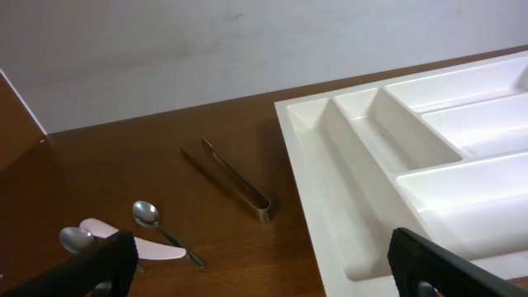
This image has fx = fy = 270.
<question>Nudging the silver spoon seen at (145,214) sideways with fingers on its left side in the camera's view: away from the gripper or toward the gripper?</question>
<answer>toward the gripper</answer>
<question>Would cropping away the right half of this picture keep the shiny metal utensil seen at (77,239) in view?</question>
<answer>yes</answer>
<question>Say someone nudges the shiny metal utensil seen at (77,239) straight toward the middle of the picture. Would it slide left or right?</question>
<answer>right</answer>
